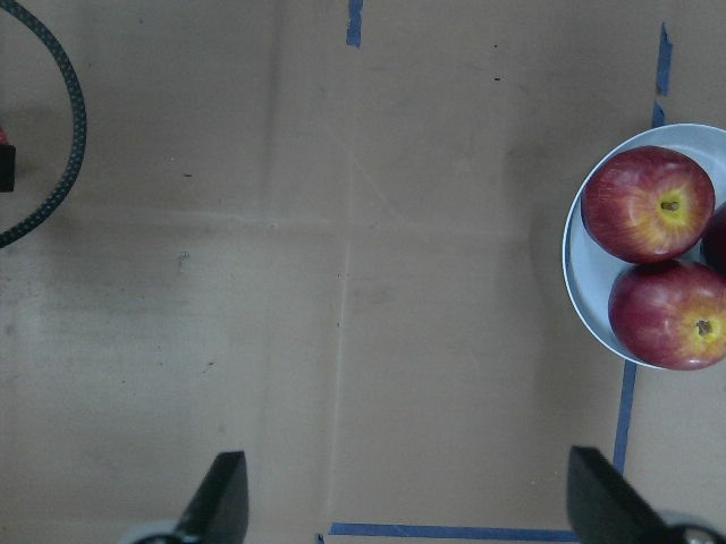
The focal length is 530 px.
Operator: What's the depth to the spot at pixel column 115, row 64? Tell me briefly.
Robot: Estimated at 0.376 meters.
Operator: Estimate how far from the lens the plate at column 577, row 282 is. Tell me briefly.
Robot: Somewhere near 0.403 meters.
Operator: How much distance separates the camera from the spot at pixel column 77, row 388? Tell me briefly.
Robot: The camera is 0.398 meters from the spot at pixel column 77, row 388.
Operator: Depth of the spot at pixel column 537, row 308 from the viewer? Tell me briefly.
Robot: It's roughly 0.412 meters from the lens.
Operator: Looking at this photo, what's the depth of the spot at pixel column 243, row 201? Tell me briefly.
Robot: 0.391 meters from the camera.
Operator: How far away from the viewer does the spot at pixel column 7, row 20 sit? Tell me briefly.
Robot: It's about 0.369 meters away.
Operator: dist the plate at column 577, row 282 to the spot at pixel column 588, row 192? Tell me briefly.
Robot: My estimate is 0.074 meters.
